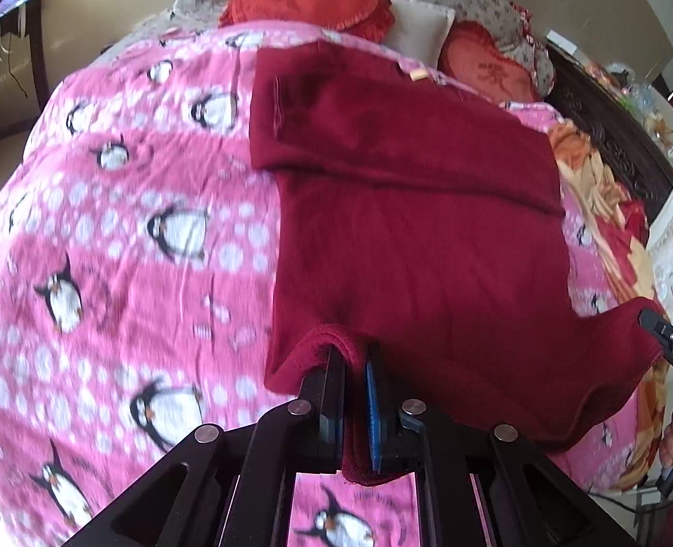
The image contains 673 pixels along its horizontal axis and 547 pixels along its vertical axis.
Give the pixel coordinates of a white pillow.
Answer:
[419, 26]

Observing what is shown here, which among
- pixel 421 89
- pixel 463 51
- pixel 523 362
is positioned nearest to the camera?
pixel 523 362

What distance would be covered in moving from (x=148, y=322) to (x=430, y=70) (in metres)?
0.50

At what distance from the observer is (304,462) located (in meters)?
0.07

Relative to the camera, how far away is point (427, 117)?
11.37 inches

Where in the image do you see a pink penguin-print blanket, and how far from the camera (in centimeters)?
(129, 234), 18.8 centimeters

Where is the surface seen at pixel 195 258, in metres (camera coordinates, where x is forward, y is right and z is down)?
(0.201, -0.103, -0.012)

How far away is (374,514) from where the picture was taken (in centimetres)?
15.0

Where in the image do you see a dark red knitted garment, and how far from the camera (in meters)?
(419, 234), 0.251 meters

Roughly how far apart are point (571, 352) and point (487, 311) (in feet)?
0.41

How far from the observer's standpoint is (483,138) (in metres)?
0.30

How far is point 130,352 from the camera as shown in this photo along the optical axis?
0.16 meters

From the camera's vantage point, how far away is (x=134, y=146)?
0.22 meters

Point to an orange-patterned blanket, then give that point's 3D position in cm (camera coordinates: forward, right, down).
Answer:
(598,181), at (43.0, 55.5, -20.4)

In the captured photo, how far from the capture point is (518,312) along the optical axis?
242 millimetres

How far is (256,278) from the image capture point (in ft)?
0.69

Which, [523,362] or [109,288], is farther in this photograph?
[523,362]

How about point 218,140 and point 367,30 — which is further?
point 367,30

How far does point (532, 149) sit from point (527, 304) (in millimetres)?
240

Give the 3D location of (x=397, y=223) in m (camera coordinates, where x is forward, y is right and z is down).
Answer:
(0.249, 0.052, -0.043)

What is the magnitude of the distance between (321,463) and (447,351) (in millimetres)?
172
